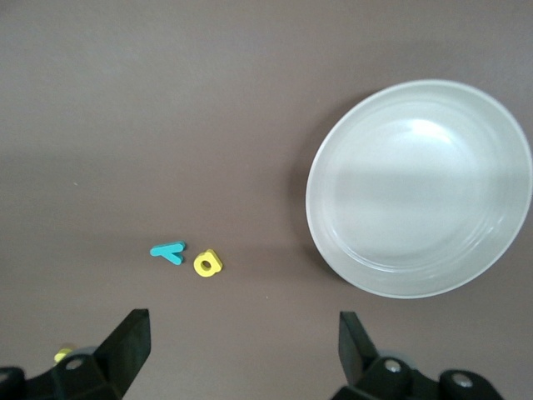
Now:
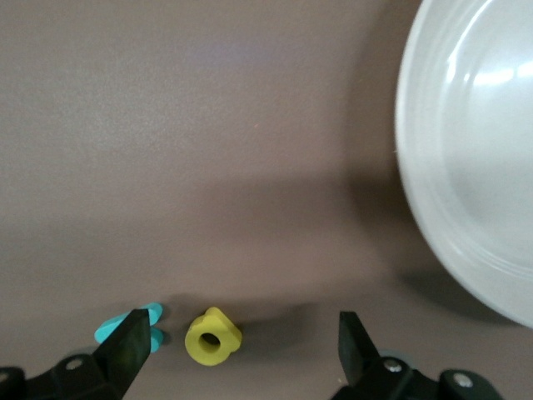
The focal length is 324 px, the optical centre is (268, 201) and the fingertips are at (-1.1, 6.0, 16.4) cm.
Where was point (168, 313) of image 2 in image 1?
[187, 247]
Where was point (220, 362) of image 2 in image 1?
[210, 275]
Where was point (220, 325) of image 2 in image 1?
[212, 258]
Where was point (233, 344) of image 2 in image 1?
[217, 268]
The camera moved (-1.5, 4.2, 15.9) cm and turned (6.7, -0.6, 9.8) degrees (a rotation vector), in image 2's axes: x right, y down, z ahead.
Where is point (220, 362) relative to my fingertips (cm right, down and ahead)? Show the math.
Same point in image 1: (210, 275)
Lens distortion: small
Without the rotation = (210, 275) rotated by (-6.7, 0.6, -9.8) degrees = (229, 325)
Shift in y = 325 − 362 = -37 px
Pixels from centre = 325 − 201 = 124 px
Depth = (focal length × move down − pixels from centre × move ahead) ÷ shift = (324 × 4.2 − 124 × 15.9) ÷ (-37) = (1360.8 − 1971.6) ÷ (-37) = -610.8 ÷ (-37) = 16.5 cm
Right of the camera = (x − centre x) × depth ÷ focal length = (220 − 268) × 16.5 ÷ 324 = -2.4 cm
Down from the camera = (y − centre y) × depth ÷ focal length = (362 − 201) × 16.5 ÷ 324 = 8.2 cm
From the fingertips = (right, down, depth) − fingertips = (-2.4, 8.2, 16.5) − (-1.1, 6.0, 16.4) = (-1.3, 2.2, 0.1) cm
Between the fingers? no
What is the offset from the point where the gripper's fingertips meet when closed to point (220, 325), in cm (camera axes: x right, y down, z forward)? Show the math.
Same point in image 1: (212, 258)
Lens distortion: small, but there's too little parallax to triangulate reliably
Depth ≈ 15.9 cm
Right of the camera = (x − centre x) × depth ÷ focal length = (220 − 268) × 15.9 ÷ 324 = -2.4 cm
Down from the camera = (y − centre y) × depth ÷ focal length = (325 − 201) × 15.9 ÷ 324 = 6.1 cm
From the fingertips = (right, down, depth) − fingertips = (-2.4, 6.1, 15.9) − (-1.1, 6.0, 16.4) = (-1.3, 0.1, -0.5) cm
Between the fingers? yes
